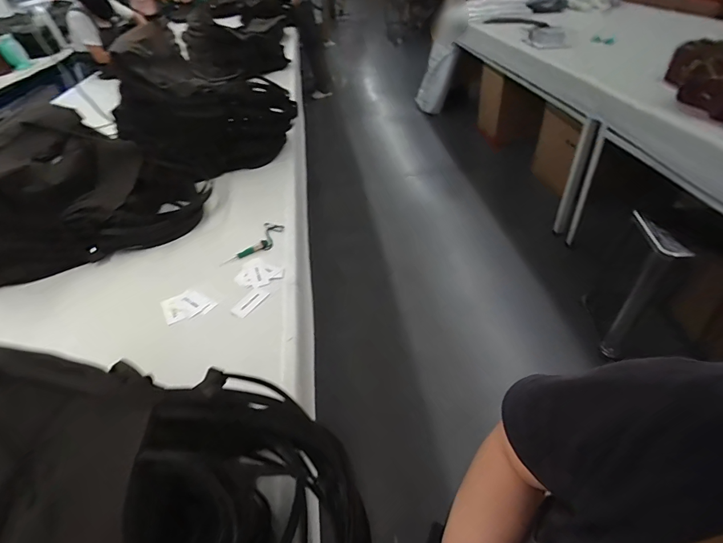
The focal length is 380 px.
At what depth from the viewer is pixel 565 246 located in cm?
245.8

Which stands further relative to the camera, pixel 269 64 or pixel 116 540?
pixel 269 64

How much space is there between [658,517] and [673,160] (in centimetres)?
209.1

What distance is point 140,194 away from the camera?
116.1 centimetres

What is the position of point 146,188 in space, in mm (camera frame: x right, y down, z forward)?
(-653, -252, 1161)

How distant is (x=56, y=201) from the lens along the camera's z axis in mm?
942

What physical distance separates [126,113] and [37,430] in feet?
3.399

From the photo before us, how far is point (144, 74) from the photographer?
1.097 m

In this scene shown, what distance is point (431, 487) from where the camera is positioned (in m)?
1.262

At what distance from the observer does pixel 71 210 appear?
95.8cm

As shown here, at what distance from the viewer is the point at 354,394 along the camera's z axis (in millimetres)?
1367

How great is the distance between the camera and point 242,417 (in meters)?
0.495

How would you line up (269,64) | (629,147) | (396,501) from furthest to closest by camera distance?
(269,64), (629,147), (396,501)

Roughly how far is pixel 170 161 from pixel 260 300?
607 millimetres

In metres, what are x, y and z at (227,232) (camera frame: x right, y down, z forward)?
(-0.412, -0.120, 1.175)

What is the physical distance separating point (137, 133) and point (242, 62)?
4.272 ft

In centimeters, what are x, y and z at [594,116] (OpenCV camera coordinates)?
(127.6, -84.9, 208.6)

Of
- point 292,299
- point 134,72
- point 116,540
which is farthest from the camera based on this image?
point 134,72

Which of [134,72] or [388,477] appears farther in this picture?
[388,477]

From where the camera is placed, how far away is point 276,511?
0.538 metres

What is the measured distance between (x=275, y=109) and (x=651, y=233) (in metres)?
1.552

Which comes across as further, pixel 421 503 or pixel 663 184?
pixel 663 184

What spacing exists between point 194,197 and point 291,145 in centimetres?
48.1
